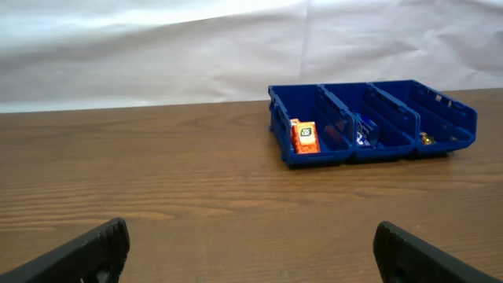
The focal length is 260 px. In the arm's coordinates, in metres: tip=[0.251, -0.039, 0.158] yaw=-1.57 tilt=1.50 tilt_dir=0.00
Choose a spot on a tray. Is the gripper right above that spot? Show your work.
Tray: pixel (315, 153)
Going straight down, the gripper lands: below the picture
Error right in the picture ≈ 0.088 m
Error up in the picture ≈ 0.254 m
Picture right, in the arm's axes = (cos(yaw), sin(yaw)) = (cos(-1.57), sin(-1.57)) = (0.001, -1.000)
Picture up, in the arm's axes = (-sin(yaw), cos(yaw)) = (1.000, 0.001)
Move = error right × picture right + error up × picture up = 0.088 × (0.001, -1.000) + 0.254 × (1.000, 0.001) = (0.254, -0.088) m
Goal = tip + move = (0.251, -0.039) + (0.254, -0.088) = (0.505, -0.127) m
Length of the move = √(0.254² + (-0.088)²) = 0.269 m
Lined up (within 0.02 m)? 0.269 ≥ 0.02, so no
